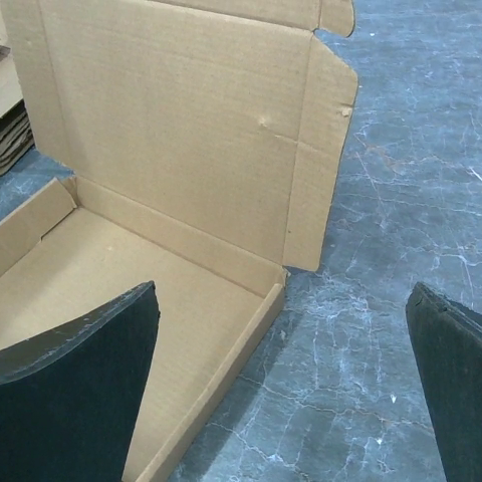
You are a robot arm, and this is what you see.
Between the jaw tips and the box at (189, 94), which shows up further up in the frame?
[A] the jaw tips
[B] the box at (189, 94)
B
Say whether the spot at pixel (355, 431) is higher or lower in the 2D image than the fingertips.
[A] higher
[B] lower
B
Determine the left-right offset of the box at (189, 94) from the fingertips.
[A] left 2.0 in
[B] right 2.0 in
A
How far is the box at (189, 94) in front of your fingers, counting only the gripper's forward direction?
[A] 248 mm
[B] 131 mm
B
